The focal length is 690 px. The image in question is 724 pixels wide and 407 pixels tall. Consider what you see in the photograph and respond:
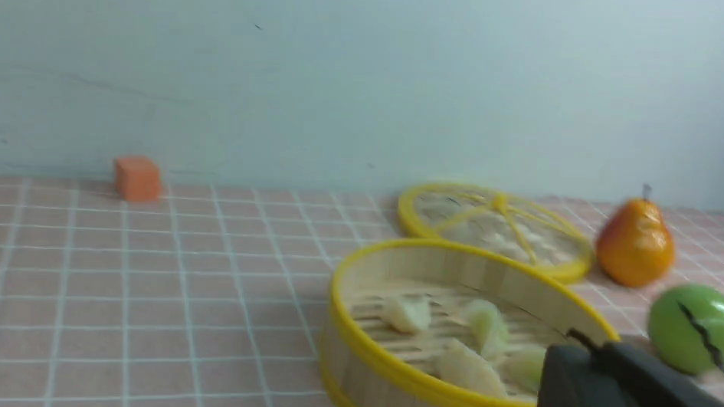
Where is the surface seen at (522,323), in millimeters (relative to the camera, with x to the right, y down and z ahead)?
(134, 100, 587)

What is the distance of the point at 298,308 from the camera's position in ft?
1.975

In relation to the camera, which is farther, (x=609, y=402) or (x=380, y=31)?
(x=380, y=31)

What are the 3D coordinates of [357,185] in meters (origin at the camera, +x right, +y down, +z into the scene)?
(-0.006, -0.022, 0.844)

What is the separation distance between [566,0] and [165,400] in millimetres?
625

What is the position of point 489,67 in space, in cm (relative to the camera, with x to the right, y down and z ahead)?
(14.8, -15.9, 82.3)

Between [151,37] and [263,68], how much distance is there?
12.1 cm

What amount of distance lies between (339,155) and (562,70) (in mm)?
288

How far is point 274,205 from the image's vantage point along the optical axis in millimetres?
785

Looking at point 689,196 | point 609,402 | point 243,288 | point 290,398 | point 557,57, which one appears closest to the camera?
point 609,402

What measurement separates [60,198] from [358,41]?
355 millimetres

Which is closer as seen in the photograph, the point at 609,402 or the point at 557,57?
the point at 609,402

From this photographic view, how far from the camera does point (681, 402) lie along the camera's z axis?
9.7 centimetres

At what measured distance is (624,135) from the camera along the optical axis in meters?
0.929

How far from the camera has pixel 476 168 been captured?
34.79 inches

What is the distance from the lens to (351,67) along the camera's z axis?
0.776 meters

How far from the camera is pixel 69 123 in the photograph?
0.716 metres

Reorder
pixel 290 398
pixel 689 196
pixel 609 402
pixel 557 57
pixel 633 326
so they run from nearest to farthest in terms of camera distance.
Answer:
1. pixel 609 402
2. pixel 290 398
3. pixel 633 326
4. pixel 557 57
5. pixel 689 196

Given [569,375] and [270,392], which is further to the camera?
[270,392]

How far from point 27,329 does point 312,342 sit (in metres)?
0.218

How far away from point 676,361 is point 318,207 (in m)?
0.398

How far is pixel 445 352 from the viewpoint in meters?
0.491

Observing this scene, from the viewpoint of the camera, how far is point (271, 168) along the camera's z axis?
803 mm
